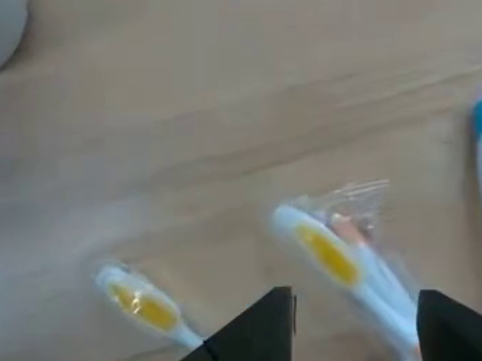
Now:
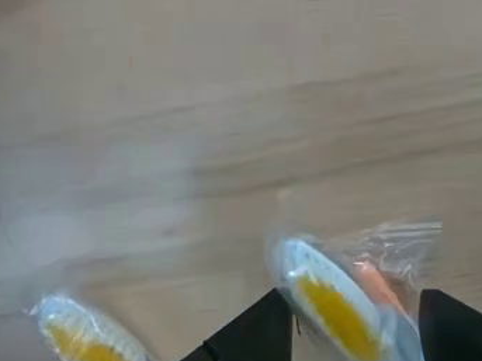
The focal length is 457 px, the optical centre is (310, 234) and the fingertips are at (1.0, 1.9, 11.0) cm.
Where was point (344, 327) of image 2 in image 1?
[333, 260]
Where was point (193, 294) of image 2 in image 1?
[212, 256]
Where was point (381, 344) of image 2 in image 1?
[357, 272]
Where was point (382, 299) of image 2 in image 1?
[354, 240]
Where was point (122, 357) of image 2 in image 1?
[166, 311]
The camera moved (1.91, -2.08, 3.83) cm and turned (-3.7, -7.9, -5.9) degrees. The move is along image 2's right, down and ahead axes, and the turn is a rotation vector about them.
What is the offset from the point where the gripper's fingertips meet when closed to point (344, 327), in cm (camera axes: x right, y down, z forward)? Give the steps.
In image 1: (333, 260)
Lens distortion: small
Corrected for the turn = (333, 260) rotated by (3.7, 7.9, 5.9) degrees = (396, 236)
Disparity in y = 236 - 327 = -91 px
Pixels from centre = 236 - 234 = 2 px
Depth = (focal length * move down - pixels from centre * move ahead) / disparity = (457 * (-2.08) - 2 * 3.83) / (-91) = (-950.56 - 7.66) / (-91) = -958.22 / (-91) = 10.5 cm
Right of the camera = (x - centre x) * depth / focal length = (344 - 310) * 10.5 / 457 = 0.8 cm
Down from the camera = (y - centre y) * depth / focal length = (327 - 234) * 10.5 / 457 = 2.1 cm
From the fingertips = (right, down, depth) - fingertips = (0.8, 2.1, 10.5) - (1.0, 1.9, 11.0) = (-0.2, 0.2, -0.5) cm
Between the fingers? yes
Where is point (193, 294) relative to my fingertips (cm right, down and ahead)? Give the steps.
In image 1: (212, 256)
Lens distortion: small
Corrected for the turn = (212, 256) rotated by (3.7, 7.9, 5.9) degrees = (276, 220)
Disparity in x = 276 - 193 = 83 px
Pixels from centre = 276 - 310 = -34 px
Depth = (focal length * move right - pixels from centre * move ahead) / disparity = (457 * 1.91 - (-34) * 3.83) / 83 = (872.87 - (-130.22)) / 83 = 1003.09 / 83 = 12.1 cm
Right of the camera = (x - centre x) * depth / focal length = (193 - 310) * 12.1 / 457 = -3.1 cm
Down from the camera = (y - centre y) * depth / focal length = (294 - 234) * 12.1 / 457 = 1.6 cm
From the fingertips = (right, down, depth) - fingertips = (-3.1, 1.6, 12.1) - (1.0, 1.9, 11.0) = (-4.1, -0.3, 1.1) cm
Between the fingers? maybe
